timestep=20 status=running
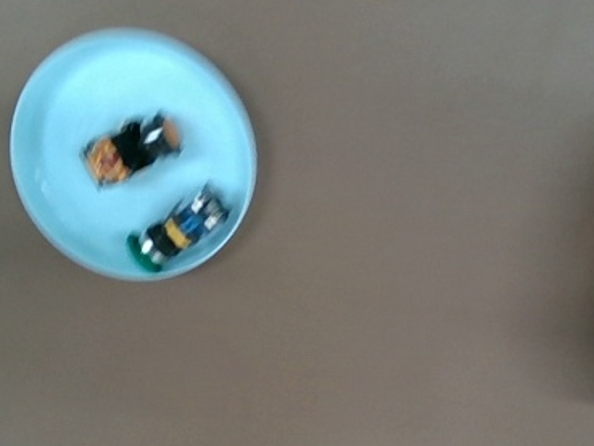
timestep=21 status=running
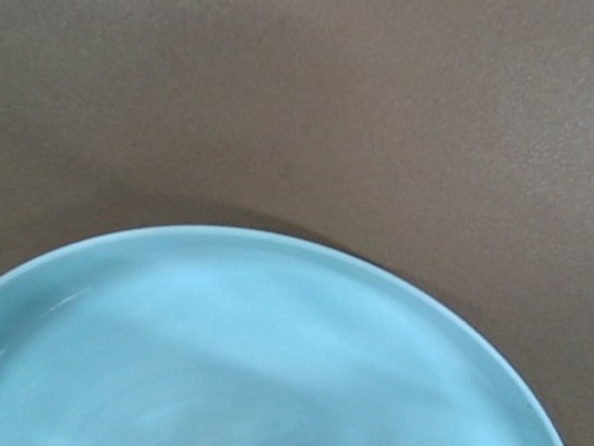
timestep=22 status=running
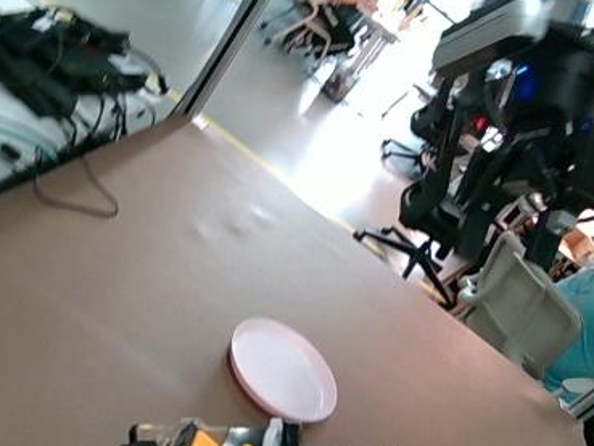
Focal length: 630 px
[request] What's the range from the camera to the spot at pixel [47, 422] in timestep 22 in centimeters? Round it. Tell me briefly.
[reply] I'd say 63 cm.
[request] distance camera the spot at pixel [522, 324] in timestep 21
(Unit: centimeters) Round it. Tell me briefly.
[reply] The depth is 15 cm.
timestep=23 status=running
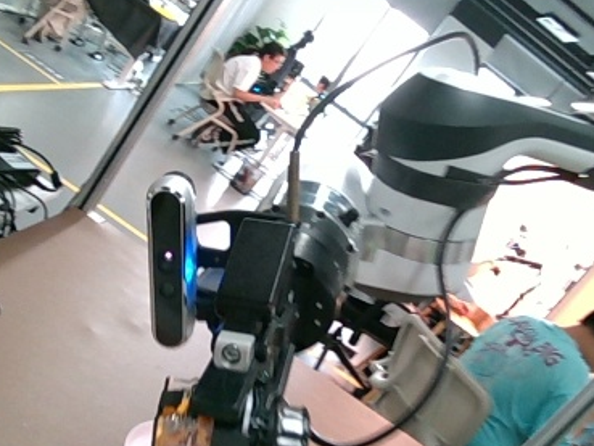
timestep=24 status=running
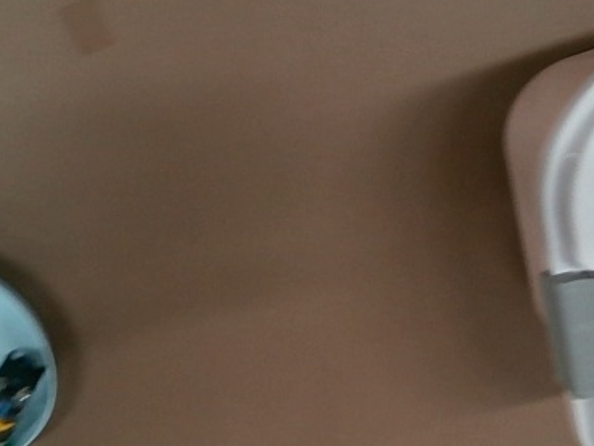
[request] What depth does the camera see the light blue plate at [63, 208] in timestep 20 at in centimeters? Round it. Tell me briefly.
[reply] Maybe 49 cm.
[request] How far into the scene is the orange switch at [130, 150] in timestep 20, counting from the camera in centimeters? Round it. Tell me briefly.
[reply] Roughly 45 cm from the viewpoint.
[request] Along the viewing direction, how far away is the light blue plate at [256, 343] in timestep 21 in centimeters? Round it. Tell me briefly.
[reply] Maybe 15 cm.
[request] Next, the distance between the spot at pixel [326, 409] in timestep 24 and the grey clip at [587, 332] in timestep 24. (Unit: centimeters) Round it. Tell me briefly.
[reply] About 24 cm, straight-line.
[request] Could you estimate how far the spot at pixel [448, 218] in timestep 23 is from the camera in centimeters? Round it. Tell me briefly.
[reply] 50 cm, roughly.
